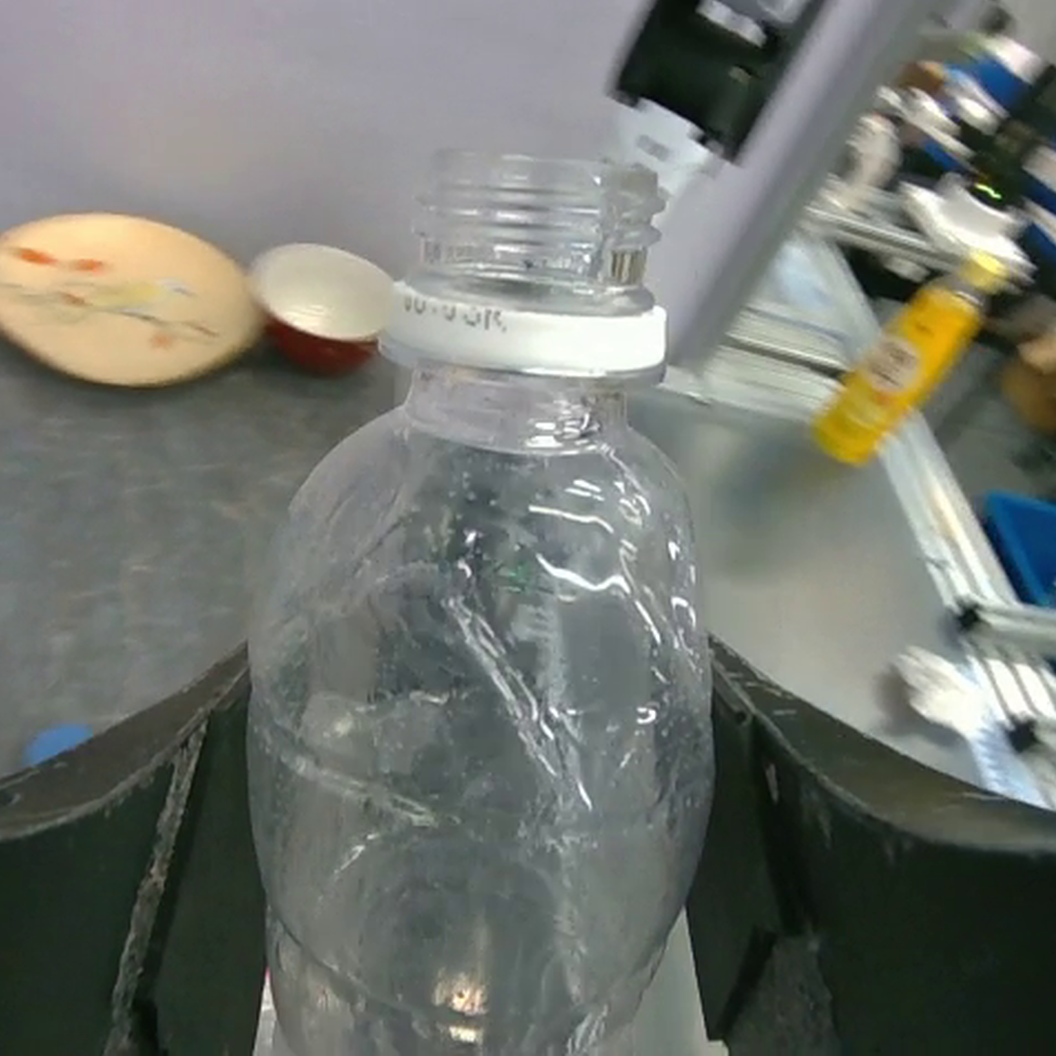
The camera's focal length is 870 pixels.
From the point of view of a person staring straight into this camera, is the bottle at column 922, row 342 toward their right or left?
A: left
B: right
A: left
If the robot shifts sideways to the camera's left, does it go away from or toward the bowl at column 328, row 297?
A: away from
B: toward
B: toward
In a right-to-left scan of the image, is the bowl at column 328, row 297 met before or after the midpoint?
A: before
B: after
B: after
